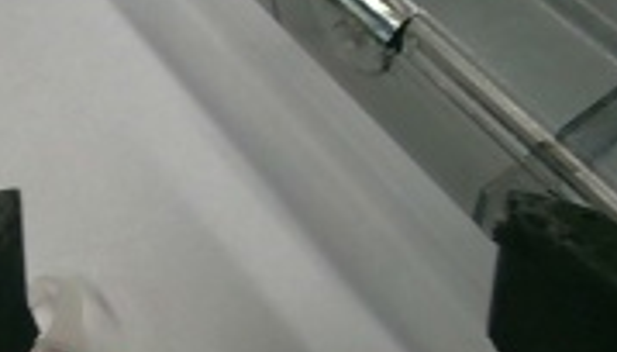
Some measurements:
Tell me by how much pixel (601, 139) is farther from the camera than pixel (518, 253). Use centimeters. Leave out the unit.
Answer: 6.1
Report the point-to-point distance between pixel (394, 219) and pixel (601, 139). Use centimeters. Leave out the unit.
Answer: 4.2
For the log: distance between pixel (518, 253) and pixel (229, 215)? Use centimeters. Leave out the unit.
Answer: 7.6
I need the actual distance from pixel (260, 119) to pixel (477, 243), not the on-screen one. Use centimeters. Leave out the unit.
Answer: 5.2
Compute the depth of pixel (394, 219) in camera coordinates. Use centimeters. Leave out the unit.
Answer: 15.3
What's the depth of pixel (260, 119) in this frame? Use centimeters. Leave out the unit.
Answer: 16.5
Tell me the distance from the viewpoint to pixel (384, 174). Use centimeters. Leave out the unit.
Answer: 15.7
